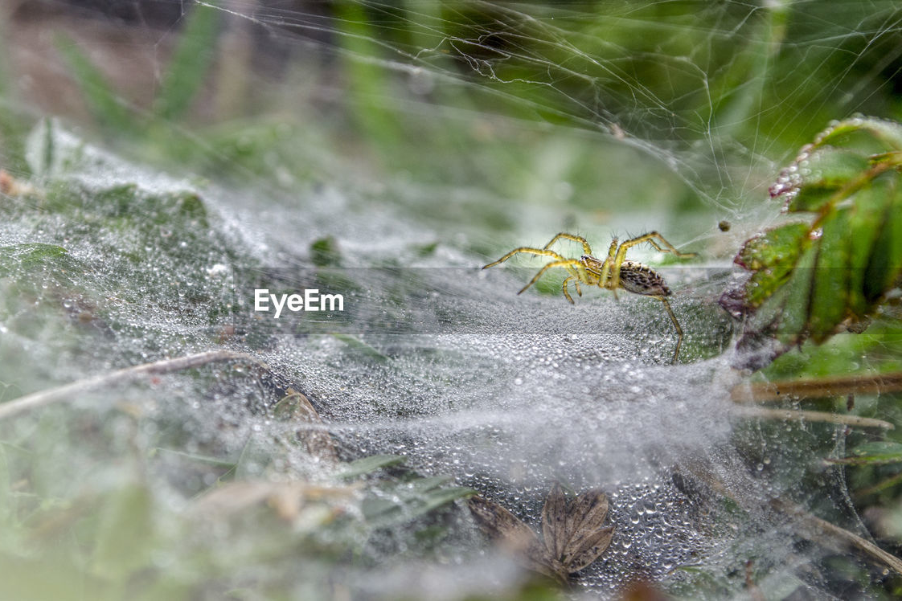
Distance between the serrated green leaf at 863,245 and the thin twig at 812,417 please
Use inches. around 0.7 inches
At what distance from the camera does the thin twig at 812,417 appear in inches? around 2.4 inches
How far is the serrated green leaf at 863,245 from where the picture was taken in inches? around 2.1 inches
